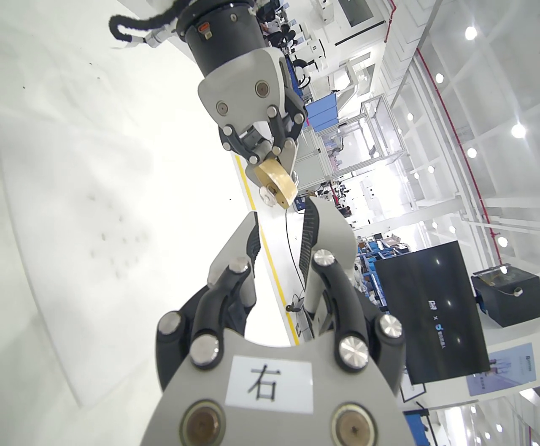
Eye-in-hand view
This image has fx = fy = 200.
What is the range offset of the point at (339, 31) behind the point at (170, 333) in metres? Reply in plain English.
Roughly 5.52 metres farther from the camera.

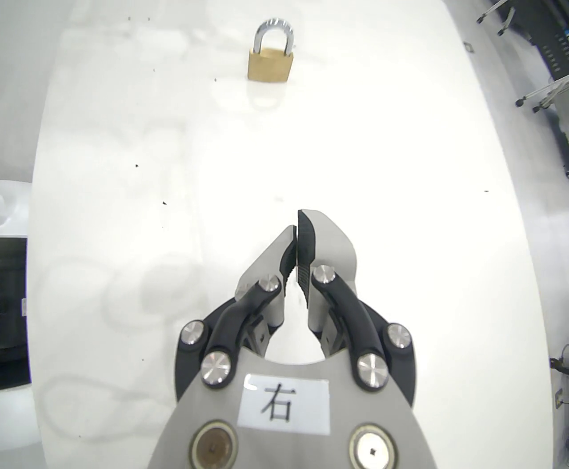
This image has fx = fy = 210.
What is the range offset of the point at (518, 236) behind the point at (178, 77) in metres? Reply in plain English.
Roughly 0.06 metres farther from the camera.

